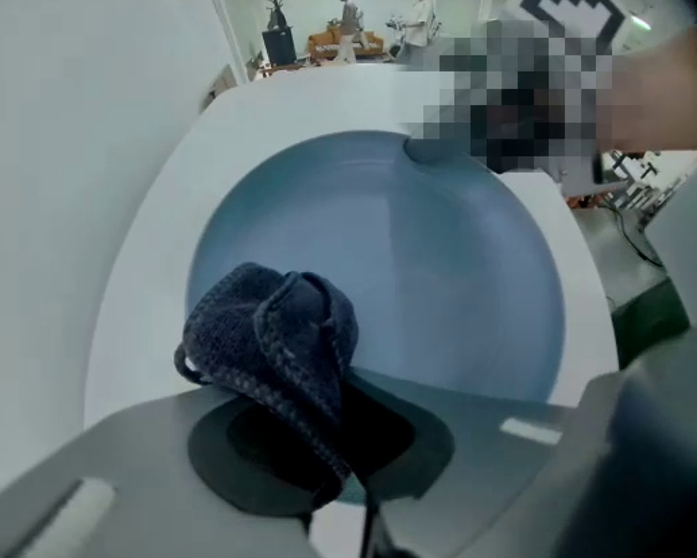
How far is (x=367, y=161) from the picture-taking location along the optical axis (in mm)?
164

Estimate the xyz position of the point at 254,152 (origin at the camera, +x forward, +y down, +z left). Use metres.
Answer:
(0.238, -0.180, 0.129)

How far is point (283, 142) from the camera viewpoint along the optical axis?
24.8cm

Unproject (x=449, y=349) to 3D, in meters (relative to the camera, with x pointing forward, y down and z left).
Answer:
(0.140, 0.051, -0.073)

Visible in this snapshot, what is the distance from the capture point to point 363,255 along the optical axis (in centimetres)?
14.9

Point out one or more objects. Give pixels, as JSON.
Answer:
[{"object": "blue plate", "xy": [442, 279]}, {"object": "dark cloth", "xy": [274, 338]}]

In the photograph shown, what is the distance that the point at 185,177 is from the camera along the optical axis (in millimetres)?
218

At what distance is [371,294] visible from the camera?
152 millimetres

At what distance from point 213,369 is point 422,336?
13.1cm

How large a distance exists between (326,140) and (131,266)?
10.42 inches

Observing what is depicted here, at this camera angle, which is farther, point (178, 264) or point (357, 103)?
point (357, 103)

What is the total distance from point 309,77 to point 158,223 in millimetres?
463

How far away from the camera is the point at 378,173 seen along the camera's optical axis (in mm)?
163

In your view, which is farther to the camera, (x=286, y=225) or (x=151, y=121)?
(x=151, y=121)

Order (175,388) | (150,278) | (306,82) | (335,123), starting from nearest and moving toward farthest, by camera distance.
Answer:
(175,388), (150,278), (335,123), (306,82)

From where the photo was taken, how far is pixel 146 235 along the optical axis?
0.180m

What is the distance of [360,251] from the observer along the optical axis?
0.149 meters
